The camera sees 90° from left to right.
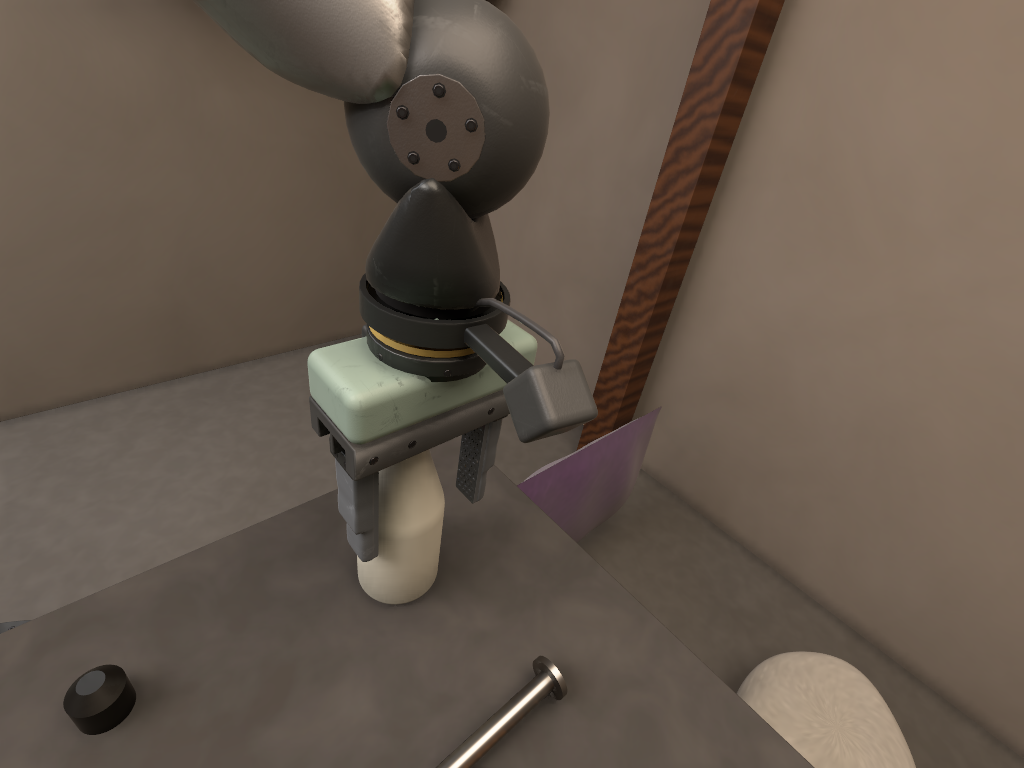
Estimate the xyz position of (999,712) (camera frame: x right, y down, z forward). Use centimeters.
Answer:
(105.8, 71.3, 110.7)

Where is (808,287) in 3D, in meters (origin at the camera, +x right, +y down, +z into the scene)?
(0.668, -0.217, 1.149)

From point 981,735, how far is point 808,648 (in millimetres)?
362

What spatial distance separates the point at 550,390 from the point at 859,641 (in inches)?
60.21

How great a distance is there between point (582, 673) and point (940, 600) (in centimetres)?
124.4

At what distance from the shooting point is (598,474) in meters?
1.11

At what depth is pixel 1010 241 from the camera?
889 mm

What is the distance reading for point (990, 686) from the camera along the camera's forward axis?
110.6cm

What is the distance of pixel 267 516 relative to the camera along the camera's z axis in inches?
51.64

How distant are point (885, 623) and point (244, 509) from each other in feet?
5.31

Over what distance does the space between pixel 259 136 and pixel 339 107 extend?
26.5 centimetres

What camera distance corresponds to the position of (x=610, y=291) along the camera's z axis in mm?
1567

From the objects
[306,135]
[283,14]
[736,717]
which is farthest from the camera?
[306,135]

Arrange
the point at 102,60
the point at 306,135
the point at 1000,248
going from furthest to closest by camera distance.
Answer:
the point at 306,135
the point at 102,60
the point at 1000,248

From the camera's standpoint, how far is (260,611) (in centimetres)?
33.1

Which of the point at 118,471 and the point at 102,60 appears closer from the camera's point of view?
the point at 102,60

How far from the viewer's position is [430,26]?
0.523ft

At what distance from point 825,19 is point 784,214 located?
1.188 ft

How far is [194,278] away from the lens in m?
1.57

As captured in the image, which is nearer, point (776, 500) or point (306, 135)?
point (776, 500)

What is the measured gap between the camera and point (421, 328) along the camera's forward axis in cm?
21.1

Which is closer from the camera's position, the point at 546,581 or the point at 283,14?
the point at 283,14

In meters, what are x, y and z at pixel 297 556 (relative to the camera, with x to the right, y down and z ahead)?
(-0.154, 0.124, 0.367)
